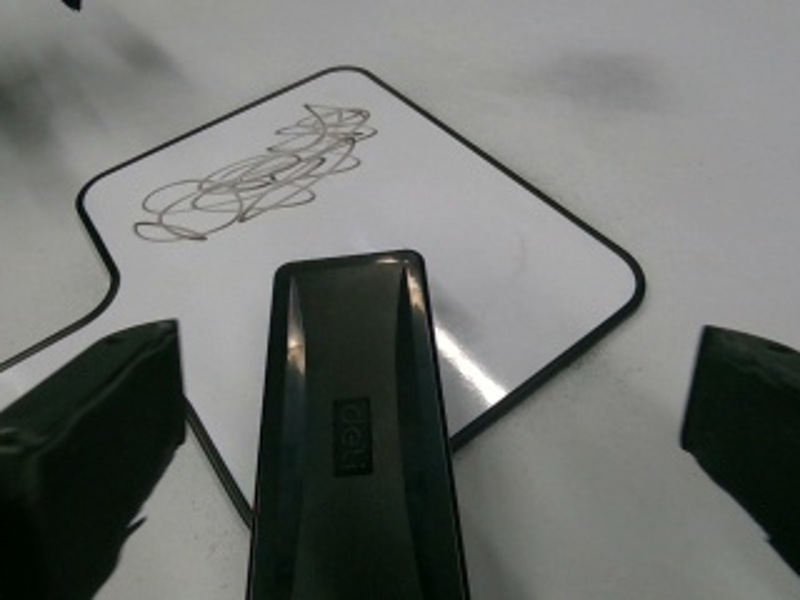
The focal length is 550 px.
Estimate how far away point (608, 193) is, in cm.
22.7
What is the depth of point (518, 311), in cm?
19.1
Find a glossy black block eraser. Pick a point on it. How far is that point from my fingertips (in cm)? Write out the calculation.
Where the fingertips would meet: pixel (419, 331), depth ≈ 11.2 cm
Glossy black block eraser: pixel (353, 423), depth ≈ 14.1 cm
Ahead = object depth − fingertip depth = 14.1 − 11.2 = 2.9 cm
Right of the fingertips ≈ -1.5 cm
Down from the fingertips ≈ 2.6 cm
Total distance = √(ahead² + right² + down²) = √(2.9² + (-1.5)² + 2.6²) = 4.2 cm
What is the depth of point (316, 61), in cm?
31.2
